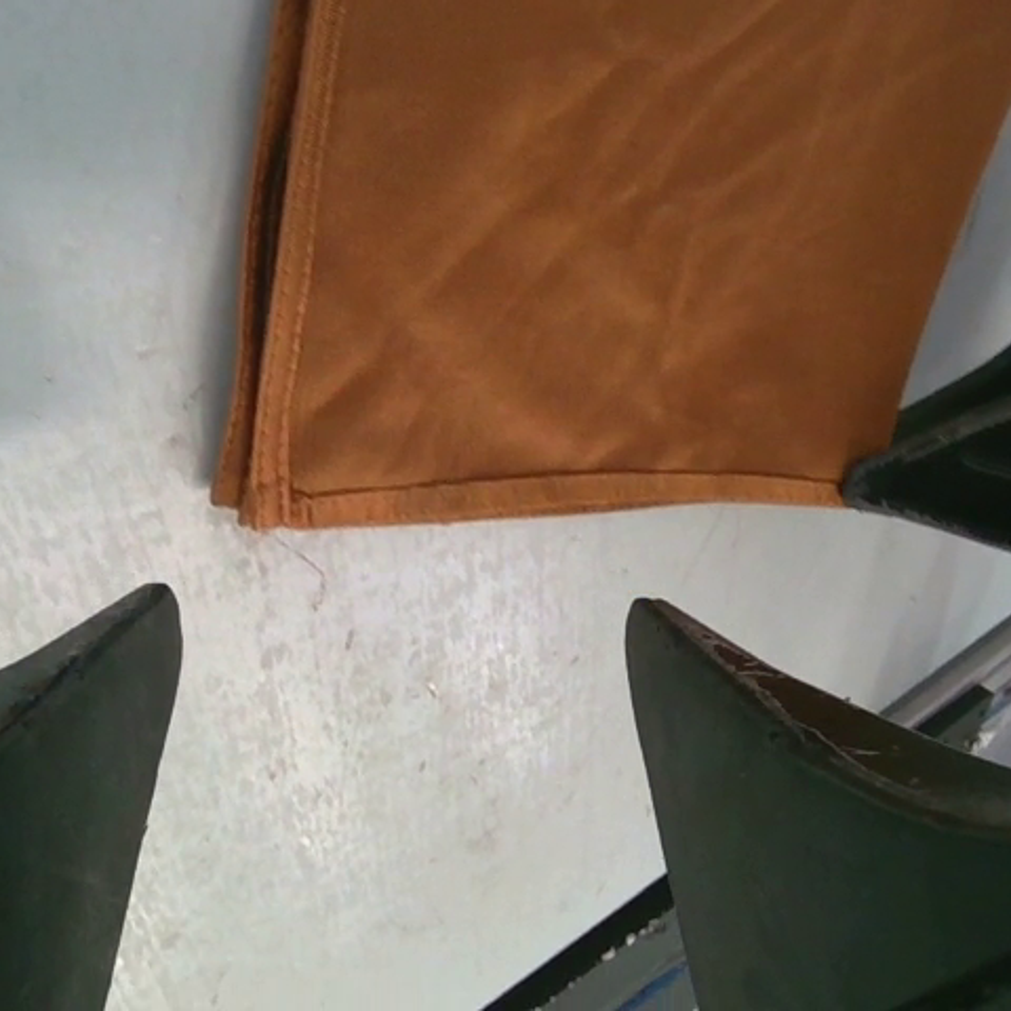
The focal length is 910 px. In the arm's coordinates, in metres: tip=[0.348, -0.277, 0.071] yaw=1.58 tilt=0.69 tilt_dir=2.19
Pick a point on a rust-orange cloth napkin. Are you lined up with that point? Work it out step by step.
Rust-orange cloth napkin: pixel (605, 205)
Going straight down, the gripper lands at: (261, 497)
Gap right in the image ≈ 0.095 m
Gap up in the image ≈ 0.047 m
Image right, in the arm's axes = (cos(yaw), sin(yaw)) = (cos(1.58), sin(1.58)) = (-0.009, 1.000)
Image up, in the arm's axes = (-sin(yaw), cos(yaw)) = (-1.000, -0.009)
Move = gap right × image right + gap up × image up = 0.095 × (-0.009, 1.000) + 0.047 × (-1.000, -0.009) = (-0.048, 0.095) m
Target = tip + move = (0.348, -0.277) + (-0.048, 0.095) = (0.300, -0.182) m
Length of the move = √((-0.048)² + 0.095²) = 0.106 m
Lined up (within 0.02 m)? 0.106 ≥ 0.02, so no
